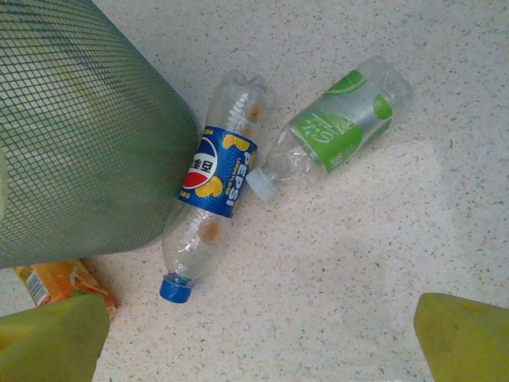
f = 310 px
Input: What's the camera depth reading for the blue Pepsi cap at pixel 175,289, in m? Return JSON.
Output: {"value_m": 0.30}
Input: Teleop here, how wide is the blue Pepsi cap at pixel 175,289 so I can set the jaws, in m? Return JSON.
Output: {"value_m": 0.03}
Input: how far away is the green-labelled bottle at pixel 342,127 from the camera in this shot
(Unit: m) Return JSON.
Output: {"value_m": 0.26}
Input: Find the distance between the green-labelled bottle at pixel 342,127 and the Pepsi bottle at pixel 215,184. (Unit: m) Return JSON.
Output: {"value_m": 0.12}
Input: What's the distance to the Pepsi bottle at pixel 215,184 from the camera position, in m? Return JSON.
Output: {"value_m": 0.29}
